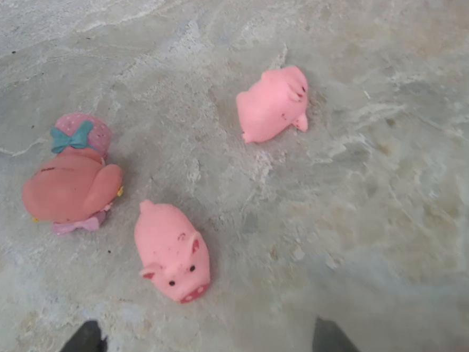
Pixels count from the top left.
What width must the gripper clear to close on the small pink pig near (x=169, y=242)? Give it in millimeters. 32 mm
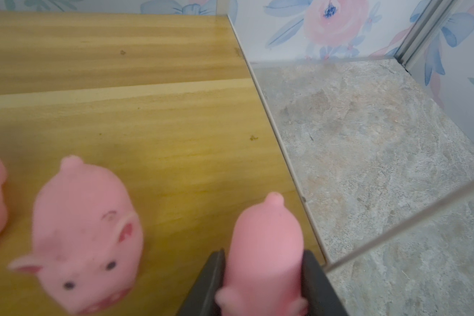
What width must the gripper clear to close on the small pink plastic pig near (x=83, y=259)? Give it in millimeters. 38 mm
